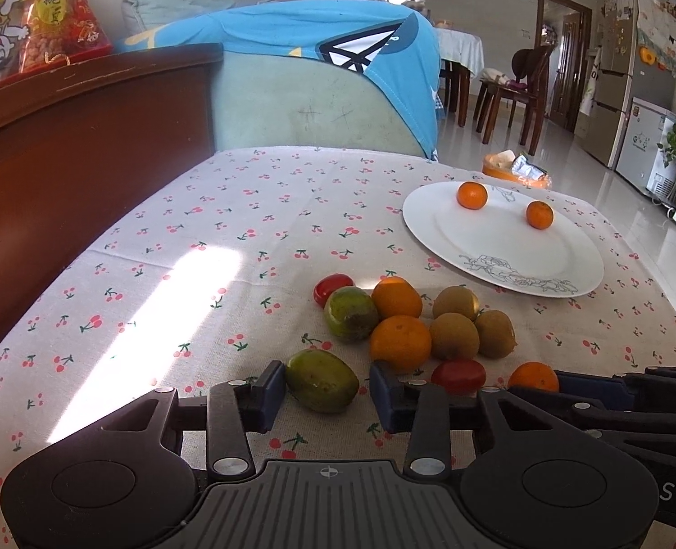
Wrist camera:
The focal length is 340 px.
real distance the spot at <70, 363> to the green fruit at <322, 386> - 16.0 centimetres
distance from camera to the green fruit at <322, 386> - 14.5 centimetres
estimated depth of the white plate at <510, 245> - 28.0 centimetres
closest to lens, the spot at <166, 268> or the spot at <605, 234> - the spot at <166, 268>
the spot at <560, 333> z distance from camera - 19.7 centimetres
dist the spot at <245, 33> to the white plate at <510, 245> - 43.3 centimetres
the spot at <560, 333> → the spot at <212, 228> length - 29.1 centimetres
